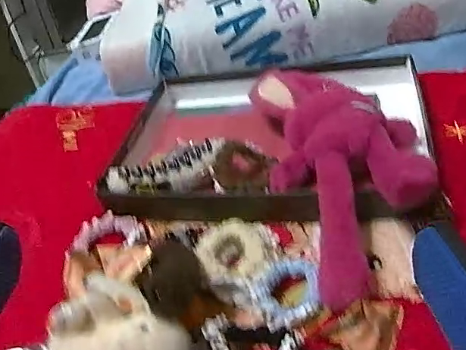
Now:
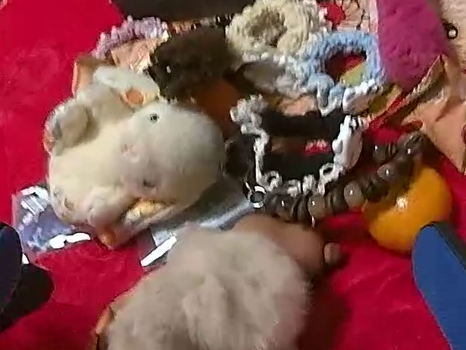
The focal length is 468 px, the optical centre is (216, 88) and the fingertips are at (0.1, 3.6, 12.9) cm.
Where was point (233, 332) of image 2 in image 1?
out of view
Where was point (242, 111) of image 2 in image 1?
[210, 330]
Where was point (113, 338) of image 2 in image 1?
out of view
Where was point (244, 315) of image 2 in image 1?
out of view
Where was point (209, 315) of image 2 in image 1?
out of view
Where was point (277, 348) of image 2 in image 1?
out of view
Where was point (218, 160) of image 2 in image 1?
out of view
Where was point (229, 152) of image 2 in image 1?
out of view
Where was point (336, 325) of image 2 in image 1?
out of view
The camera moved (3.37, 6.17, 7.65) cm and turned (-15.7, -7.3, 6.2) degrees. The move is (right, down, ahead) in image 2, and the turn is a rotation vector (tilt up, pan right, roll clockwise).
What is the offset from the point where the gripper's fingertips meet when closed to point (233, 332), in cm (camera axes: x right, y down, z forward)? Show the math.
In image 1: out of view, so can't triangulate
Estimated depth ≈ 13.8 cm
Right of the camera ≈ 0.6 cm
Down from the camera ≈ 8.0 cm
From the fingertips = (right, down, depth) - fingertips = (0.6, 8.0, 13.8) - (0.1, 3.6, 12.9) = (0.5, 4.4, 0.9) cm
Between the fingers? no
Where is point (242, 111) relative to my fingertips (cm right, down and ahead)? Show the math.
In image 1: (210, 330)
Lens distortion: too large to triangulate
Estimated depth ≈ 21.3 cm
Right of the camera = (x - centre x) × depth / focal length = (242 - 216) × 21.3 / 468 = 1.2 cm
Down from the camera = (y - centre y) × depth / focal length = (111 - 88) × 21.3 / 468 = 1.0 cm
From the fingertips = (right, down, depth) - fingertips = (1.2, 1.0, 21.3) - (0.1, 3.6, 12.9) = (1.1, -2.6, 8.4) cm
Between the fingers? no
